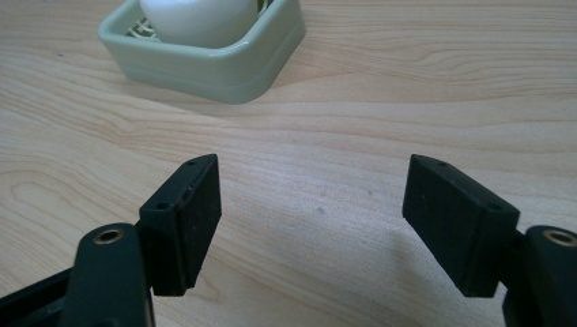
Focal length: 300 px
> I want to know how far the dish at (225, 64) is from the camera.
About 15.4 cm from the camera.
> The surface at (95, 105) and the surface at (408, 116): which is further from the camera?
It would be the surface at (95, 105).
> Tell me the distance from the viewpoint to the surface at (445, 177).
Its depth is about 7.9 cm.
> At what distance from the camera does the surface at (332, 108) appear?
It's about 15.9 cm away.
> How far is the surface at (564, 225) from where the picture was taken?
Depth: 10.8 cm.
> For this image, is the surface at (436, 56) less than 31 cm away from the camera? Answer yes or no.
Yes.
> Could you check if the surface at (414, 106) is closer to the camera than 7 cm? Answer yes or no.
No.
